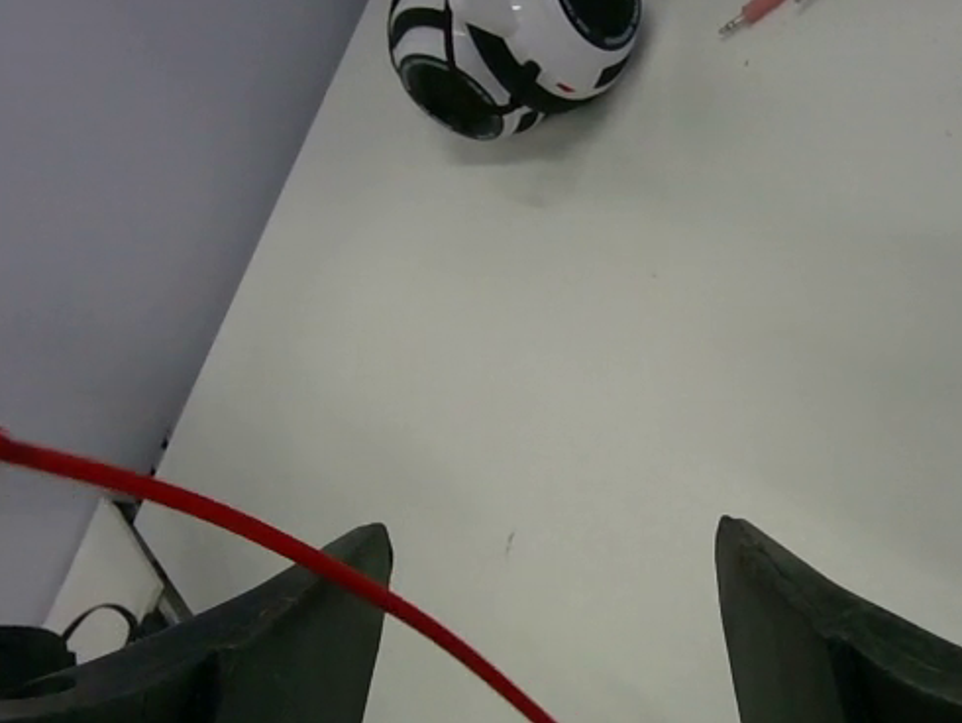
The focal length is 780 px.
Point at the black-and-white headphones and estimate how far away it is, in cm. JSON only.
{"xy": [503, 44], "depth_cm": 38.1}
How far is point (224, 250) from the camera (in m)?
0.726
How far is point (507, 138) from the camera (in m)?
0.482
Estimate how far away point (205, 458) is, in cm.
63.0
